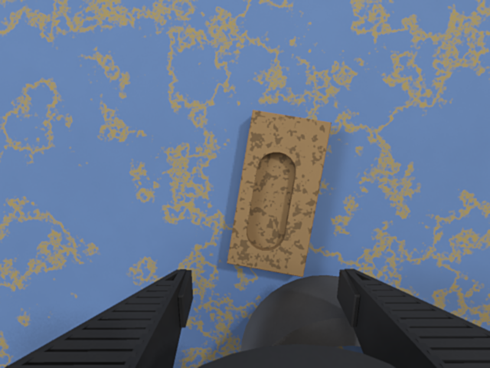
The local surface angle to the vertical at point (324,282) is 0 deg.
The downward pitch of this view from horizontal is 86 deg.
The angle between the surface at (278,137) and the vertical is 90 deg.
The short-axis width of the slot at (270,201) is 0.021 m.
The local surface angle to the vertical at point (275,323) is 0 deg.
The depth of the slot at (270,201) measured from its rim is 0.006 m.
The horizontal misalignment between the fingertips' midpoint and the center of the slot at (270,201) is 0.031 m.
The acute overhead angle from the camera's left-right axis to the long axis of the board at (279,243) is 80 deg.
